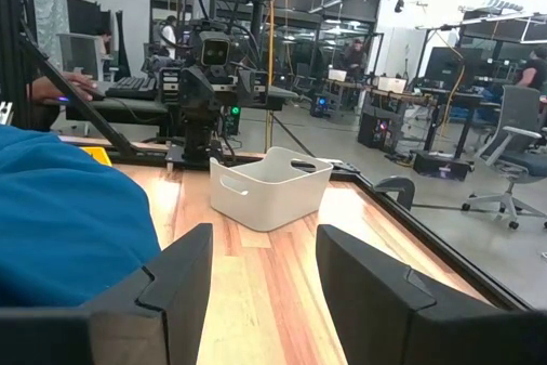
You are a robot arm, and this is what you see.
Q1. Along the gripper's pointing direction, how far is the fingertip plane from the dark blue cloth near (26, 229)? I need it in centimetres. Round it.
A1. Around 1cm.

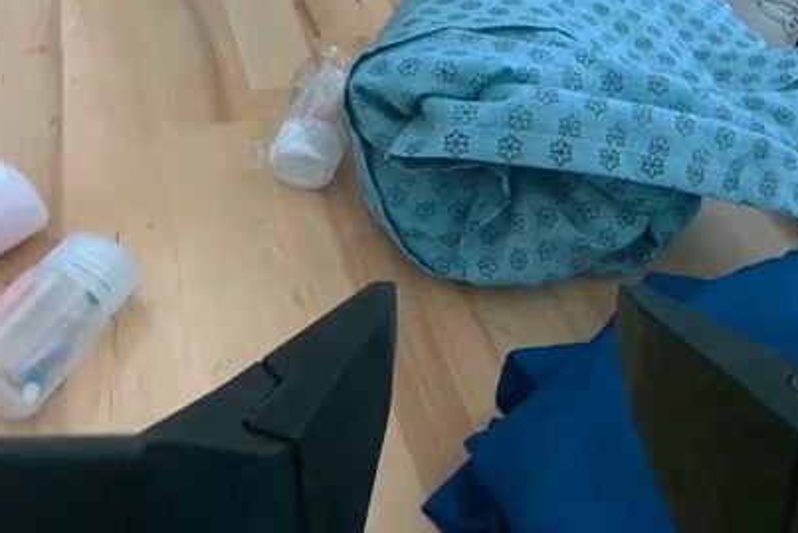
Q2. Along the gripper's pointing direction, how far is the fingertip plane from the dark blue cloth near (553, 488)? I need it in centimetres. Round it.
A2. Around 6cm.

